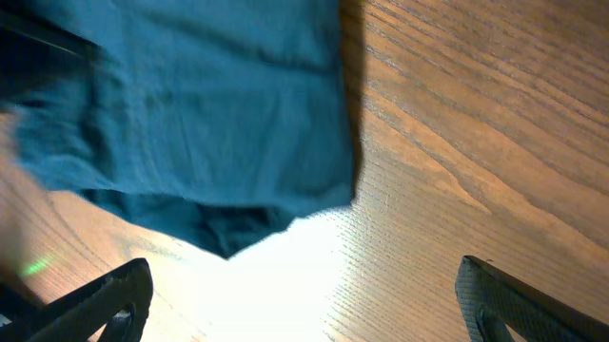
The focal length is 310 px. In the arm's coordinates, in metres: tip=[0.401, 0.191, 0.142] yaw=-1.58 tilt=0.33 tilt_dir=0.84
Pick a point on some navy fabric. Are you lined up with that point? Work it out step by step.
Navy fabric: at (191, 134)
Spot straight below the gripper: (350, 176)
Error right in the picture ≈ -0.114 m
Error up in the picture ≈ 0.031 m
Picture right, in the arm's axes = (cos(yaw), sin(yaw)) = (cos(-1.58), sin(-1.58)) = (-0.009, -1.000)
Picture up, in the arm's axes = (-sin(yaw), cos(yaw)) = (1.000, -0.009)
Move = error right × picture right + error up × picture up = -0.114 × (-0.009, -1.000) + 0.031 × (1.000, -0.009) = (0.032, 0.114) m
Target = tip + move = (0.401, 0.191) + (0.032, 0.114) = (0.433, 0.305) m
Length of the move = √(0.032² + 0.114²) = 0.118 m
Lined up (within 0.02 m)? 0.118 ≥ 0.02, so no
